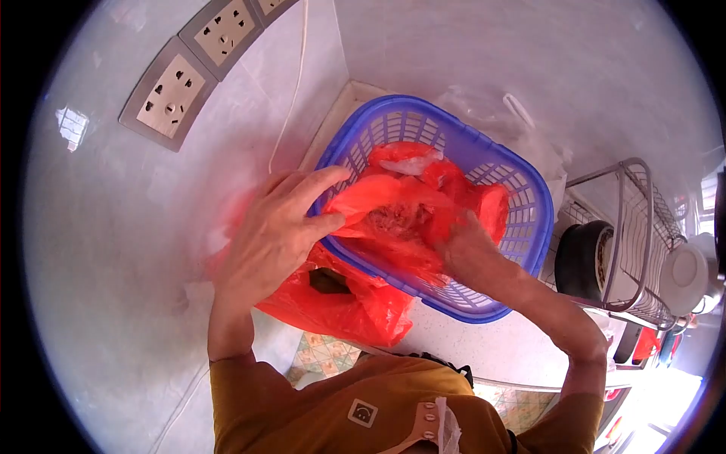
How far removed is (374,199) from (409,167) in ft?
0.650

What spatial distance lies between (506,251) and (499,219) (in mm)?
72

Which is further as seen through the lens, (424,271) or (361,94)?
(361,94)

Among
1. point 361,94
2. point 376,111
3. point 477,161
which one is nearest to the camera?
point 376,111

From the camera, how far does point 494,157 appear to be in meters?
0.342

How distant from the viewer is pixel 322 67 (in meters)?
0.354

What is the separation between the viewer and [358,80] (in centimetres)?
46.5

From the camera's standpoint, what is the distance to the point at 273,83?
26.3 centimetres

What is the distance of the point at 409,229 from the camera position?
449 mm

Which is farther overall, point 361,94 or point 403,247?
point 361,94

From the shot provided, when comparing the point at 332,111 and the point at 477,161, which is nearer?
the point at 477,161

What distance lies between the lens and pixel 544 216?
0.301 m

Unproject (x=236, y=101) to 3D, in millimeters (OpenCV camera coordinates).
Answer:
(-174, -150, 213)

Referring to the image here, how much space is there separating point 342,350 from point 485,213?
1.312 metres

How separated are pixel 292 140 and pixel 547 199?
45.2cm

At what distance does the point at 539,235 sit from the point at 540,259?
3.7cm

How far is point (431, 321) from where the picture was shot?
498 millimetres

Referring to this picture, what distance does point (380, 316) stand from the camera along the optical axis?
1.252ft

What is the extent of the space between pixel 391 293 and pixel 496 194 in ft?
0.792

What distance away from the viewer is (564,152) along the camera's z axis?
34.9 centimetres

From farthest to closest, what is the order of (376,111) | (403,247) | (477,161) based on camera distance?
1. (403,247)
2. (477,161)
3. (376,111)

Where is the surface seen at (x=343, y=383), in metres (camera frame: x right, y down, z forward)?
(-0.048, 0.213, 0.258)

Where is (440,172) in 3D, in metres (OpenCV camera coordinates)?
(0.121, -0.104, 0.442)
